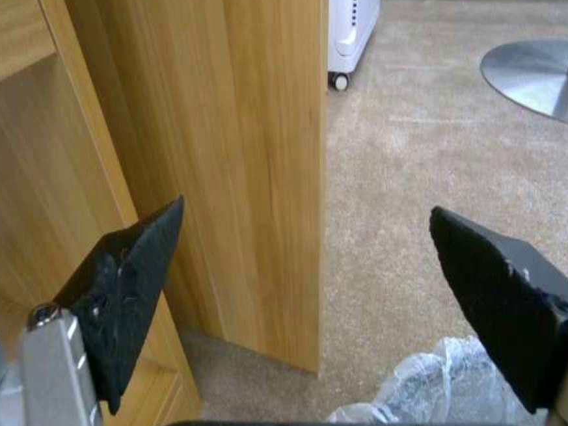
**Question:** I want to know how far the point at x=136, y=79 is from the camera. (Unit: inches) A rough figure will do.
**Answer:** 15 in

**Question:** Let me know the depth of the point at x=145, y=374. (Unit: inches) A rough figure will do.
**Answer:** 16 in

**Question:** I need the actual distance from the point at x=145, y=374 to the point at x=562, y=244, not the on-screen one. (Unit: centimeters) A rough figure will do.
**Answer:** 74 cm

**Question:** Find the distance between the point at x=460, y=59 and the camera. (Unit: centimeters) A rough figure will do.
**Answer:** 117 cm

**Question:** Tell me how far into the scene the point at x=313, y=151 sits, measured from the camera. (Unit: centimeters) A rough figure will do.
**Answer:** 34 cm

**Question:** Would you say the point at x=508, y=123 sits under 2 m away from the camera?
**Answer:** yes

